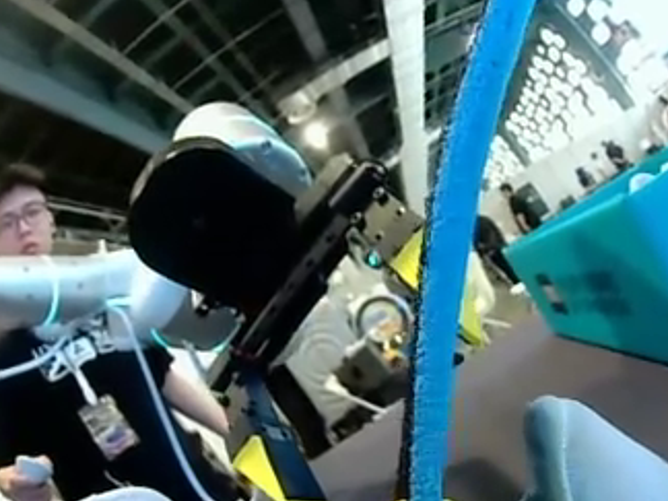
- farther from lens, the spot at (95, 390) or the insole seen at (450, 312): spot at (95, 390)
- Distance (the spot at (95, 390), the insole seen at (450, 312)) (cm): 96.9
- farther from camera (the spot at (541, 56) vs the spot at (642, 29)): spot at (541, 56)
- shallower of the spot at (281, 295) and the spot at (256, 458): spot at (256, 458)
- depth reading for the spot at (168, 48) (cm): 473.3
